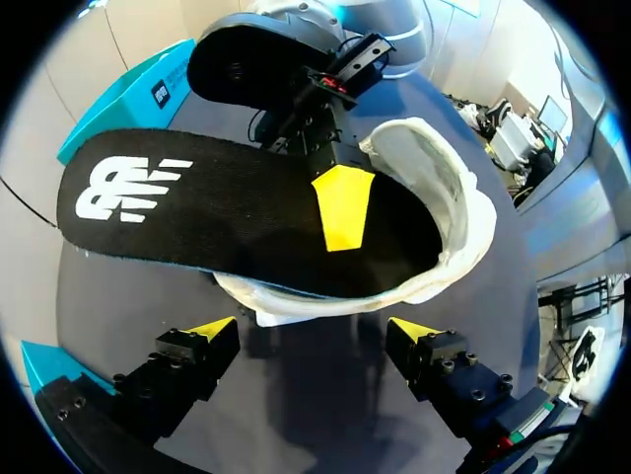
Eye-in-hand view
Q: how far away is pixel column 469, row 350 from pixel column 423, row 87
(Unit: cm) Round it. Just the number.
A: 56
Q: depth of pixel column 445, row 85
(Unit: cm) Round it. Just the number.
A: 145
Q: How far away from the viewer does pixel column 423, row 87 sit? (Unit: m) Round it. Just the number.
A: 0.36
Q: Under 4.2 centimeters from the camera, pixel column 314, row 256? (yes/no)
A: no
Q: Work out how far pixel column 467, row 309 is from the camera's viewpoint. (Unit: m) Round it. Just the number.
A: 0.19
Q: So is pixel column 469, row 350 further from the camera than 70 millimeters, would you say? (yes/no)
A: yes
